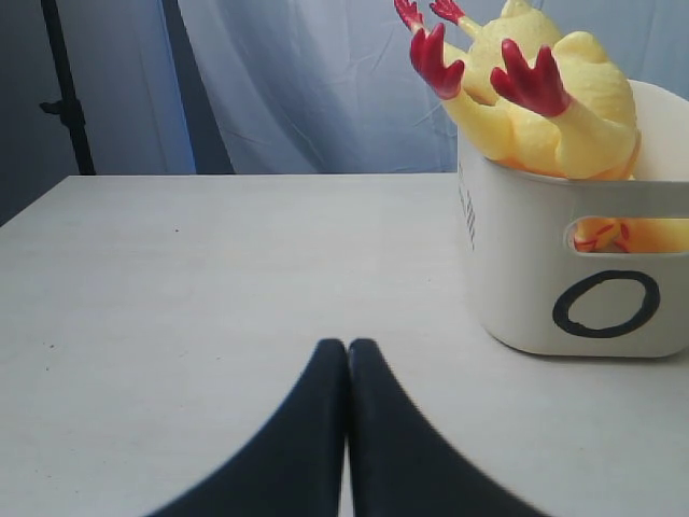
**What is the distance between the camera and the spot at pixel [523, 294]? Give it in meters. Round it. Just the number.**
0.37

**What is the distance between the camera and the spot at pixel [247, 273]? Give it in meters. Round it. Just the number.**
0.51

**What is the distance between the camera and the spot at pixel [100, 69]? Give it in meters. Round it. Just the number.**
1.01

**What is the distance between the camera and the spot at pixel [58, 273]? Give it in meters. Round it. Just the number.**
0.53

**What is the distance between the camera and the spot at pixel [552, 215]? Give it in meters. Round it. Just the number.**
0.33

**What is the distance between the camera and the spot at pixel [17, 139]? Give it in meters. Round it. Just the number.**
1.10

